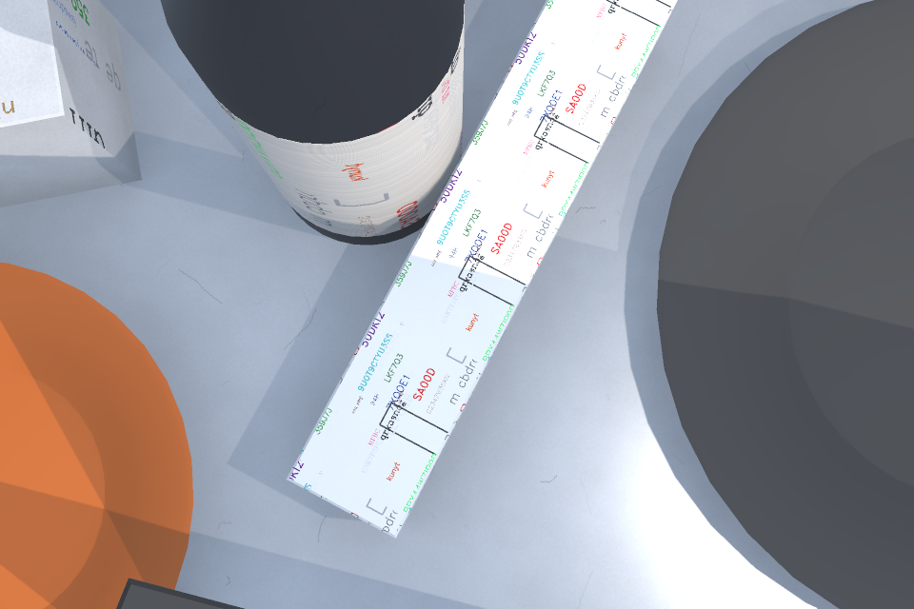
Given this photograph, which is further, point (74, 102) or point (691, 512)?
point (691, 512)

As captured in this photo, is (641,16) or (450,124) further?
(641,16)

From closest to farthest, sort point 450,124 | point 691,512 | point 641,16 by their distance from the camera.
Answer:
point 450,124 → point 641,16 → point 691,512

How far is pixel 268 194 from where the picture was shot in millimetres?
359

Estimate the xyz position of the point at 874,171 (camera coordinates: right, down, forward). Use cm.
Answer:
(15.2, -4.8, 35.6)

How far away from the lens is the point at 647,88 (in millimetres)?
365

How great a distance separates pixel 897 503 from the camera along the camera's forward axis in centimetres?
33.7

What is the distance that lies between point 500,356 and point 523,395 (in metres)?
0.016

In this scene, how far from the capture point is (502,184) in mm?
310

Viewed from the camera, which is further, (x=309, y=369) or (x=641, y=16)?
(x=309, y=369)

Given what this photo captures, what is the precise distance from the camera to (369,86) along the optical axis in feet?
0.696

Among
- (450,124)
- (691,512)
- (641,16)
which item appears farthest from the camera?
(691,512)

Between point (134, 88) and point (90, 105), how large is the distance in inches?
2.04

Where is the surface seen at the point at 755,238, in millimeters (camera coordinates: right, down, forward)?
(106, -23, 347)

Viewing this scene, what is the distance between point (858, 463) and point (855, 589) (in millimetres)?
43

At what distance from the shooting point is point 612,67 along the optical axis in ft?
1.034

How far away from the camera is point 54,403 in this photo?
344 millimetres

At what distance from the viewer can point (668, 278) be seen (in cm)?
33.7

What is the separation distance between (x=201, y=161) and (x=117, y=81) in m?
0.040

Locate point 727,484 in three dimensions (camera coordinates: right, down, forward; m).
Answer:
(0.091, 0.061, 0.328)

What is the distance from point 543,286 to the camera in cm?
35.4

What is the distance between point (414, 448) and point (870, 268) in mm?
179

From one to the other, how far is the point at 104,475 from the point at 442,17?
0.698 ft
